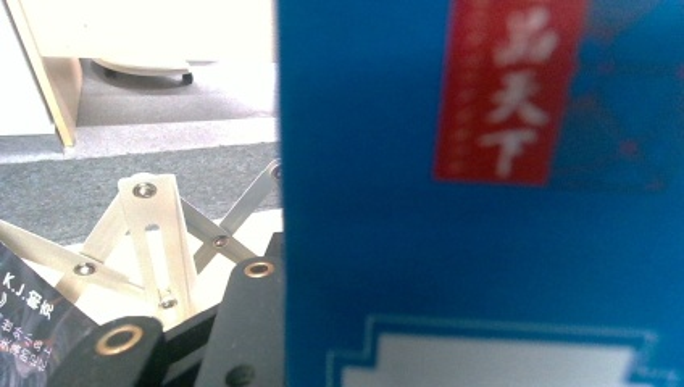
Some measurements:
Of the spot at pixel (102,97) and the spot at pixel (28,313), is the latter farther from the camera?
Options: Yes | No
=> No
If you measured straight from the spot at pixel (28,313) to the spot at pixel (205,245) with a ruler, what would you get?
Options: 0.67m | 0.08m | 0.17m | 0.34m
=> 0.08m
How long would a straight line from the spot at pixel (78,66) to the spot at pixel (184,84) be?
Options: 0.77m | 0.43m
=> 0.43m
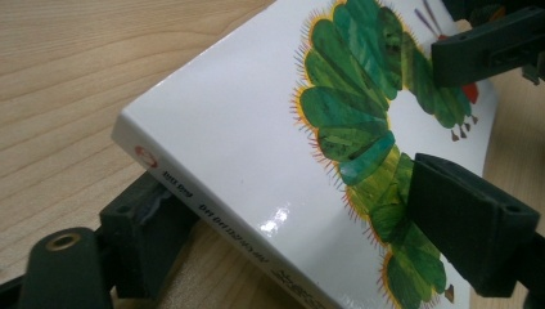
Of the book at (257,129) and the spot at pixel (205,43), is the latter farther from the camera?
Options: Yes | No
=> Yes
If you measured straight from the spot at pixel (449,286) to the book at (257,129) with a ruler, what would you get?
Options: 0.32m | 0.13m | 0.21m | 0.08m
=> 0.08m
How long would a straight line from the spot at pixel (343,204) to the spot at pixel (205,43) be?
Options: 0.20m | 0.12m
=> 0.12m
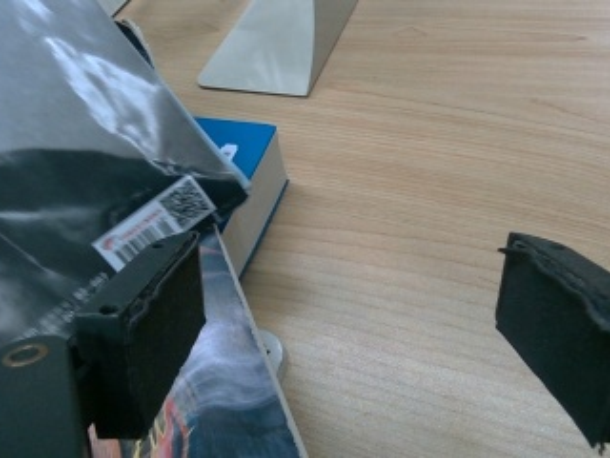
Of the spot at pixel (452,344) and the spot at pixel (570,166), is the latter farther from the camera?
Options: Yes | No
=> Yes
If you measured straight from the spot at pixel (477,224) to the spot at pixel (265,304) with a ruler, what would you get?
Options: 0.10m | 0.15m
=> 0.10m
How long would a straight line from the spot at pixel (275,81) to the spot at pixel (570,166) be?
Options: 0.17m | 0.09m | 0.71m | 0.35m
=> 0.17m
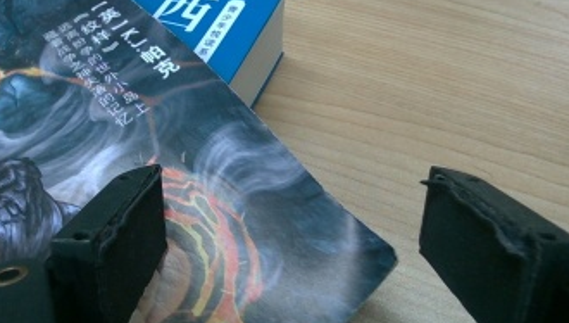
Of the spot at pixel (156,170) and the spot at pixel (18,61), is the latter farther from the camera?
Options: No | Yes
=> Yes
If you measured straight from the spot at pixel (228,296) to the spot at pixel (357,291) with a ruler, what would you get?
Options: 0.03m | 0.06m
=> 0.03m
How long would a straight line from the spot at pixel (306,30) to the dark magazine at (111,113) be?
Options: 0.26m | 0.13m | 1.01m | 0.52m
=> 0.13m
